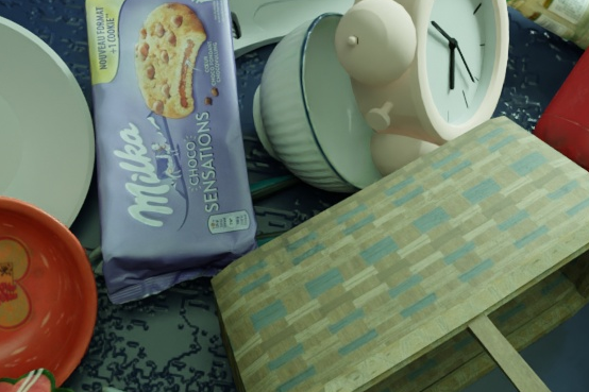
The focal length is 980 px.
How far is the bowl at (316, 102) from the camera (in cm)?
64.1
